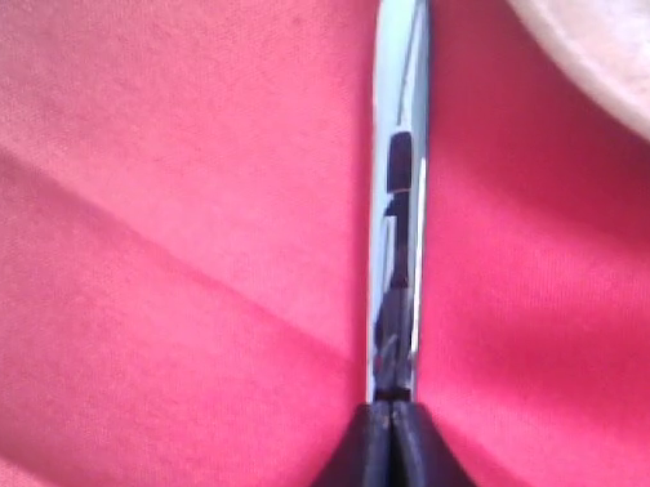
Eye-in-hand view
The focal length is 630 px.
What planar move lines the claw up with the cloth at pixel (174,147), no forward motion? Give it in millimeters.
left 42 mm / up 53 mm
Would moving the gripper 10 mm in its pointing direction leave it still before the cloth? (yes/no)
yes
